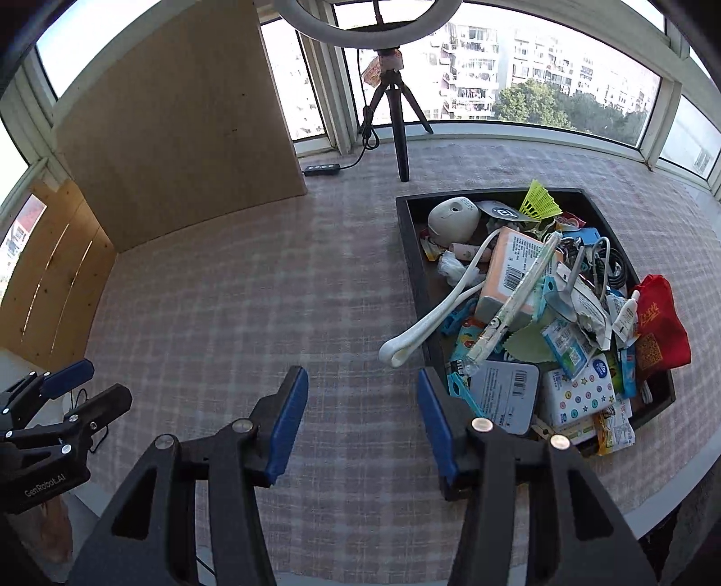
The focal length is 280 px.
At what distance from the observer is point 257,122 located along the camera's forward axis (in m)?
0.34

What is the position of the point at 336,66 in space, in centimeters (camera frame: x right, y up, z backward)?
(-4.2, 39.9, -34.6)

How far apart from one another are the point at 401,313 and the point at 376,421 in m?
0.13

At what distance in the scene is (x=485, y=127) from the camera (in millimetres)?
470

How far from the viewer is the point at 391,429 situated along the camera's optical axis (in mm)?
262

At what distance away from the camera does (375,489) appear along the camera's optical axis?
9.20 inches

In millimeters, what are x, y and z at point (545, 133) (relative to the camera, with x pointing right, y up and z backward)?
(429, 391, -450)

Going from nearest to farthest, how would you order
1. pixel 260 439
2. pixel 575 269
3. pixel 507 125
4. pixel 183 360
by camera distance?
pixel 260 439, pixel 575 269, pixel 183 360, pixel 507 125

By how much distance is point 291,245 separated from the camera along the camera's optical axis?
0.40 metres

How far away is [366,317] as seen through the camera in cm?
32.8

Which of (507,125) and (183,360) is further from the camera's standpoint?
(507,125)

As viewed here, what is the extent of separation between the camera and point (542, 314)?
208mm

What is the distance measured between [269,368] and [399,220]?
9.76 inches

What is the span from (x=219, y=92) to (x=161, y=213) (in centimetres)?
29.1

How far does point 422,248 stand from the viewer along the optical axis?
1.161ft

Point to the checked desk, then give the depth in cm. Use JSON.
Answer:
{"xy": [235, 307], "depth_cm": 36.6}

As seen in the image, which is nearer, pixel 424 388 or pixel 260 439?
pixel 260 439

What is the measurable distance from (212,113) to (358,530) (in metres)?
0.59
